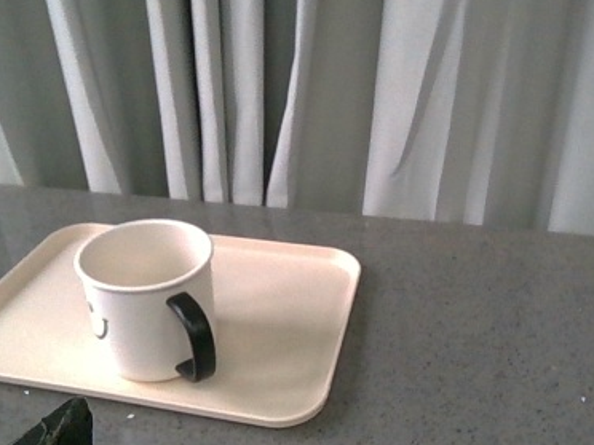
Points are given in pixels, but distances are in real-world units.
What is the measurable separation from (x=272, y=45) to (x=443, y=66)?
16.5 cm

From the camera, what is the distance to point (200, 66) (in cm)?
62.9

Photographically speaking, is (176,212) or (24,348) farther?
(176,212)

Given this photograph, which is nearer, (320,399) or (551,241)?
(320,399)

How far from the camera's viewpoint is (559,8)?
562 millimetres

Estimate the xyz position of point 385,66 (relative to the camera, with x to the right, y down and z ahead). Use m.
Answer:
(0.082, -0.143, 0.598)

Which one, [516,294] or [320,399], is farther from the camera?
[516,294]

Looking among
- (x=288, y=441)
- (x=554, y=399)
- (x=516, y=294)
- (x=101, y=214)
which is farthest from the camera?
(x=101, y=214)

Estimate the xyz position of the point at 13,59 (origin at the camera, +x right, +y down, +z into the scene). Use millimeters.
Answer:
(-309, -177, 710)

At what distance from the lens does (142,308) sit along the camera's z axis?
408mm

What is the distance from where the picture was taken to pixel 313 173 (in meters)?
0.692

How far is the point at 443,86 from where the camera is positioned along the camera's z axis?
1.908 ft

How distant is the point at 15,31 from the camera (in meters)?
0.700

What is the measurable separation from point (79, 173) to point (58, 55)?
0.140 m

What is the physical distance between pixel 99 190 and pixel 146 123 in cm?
9.9

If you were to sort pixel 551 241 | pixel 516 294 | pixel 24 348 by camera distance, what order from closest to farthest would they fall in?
pixel 24 348
pixel 516 294
pixel 551 241

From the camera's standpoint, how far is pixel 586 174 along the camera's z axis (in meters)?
0.607

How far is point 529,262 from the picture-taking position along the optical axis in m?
0.595

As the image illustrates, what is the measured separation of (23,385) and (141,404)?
0.093 m

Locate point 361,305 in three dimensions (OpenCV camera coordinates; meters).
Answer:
(0.055, 0.071, 0.535)

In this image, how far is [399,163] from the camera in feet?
2.090

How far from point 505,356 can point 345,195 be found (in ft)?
0.929

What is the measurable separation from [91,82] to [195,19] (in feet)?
0.459
